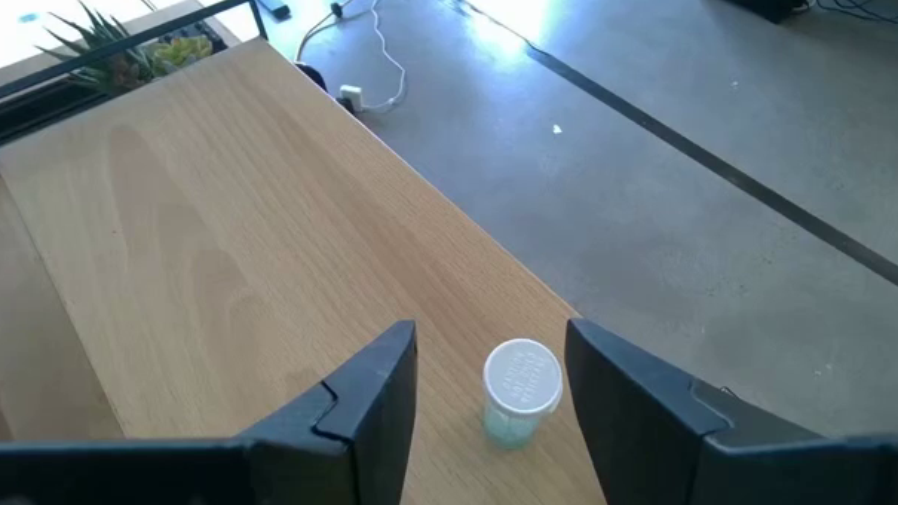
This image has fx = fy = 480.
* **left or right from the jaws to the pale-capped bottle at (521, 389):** Right
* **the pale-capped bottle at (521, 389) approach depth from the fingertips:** 0.036 m
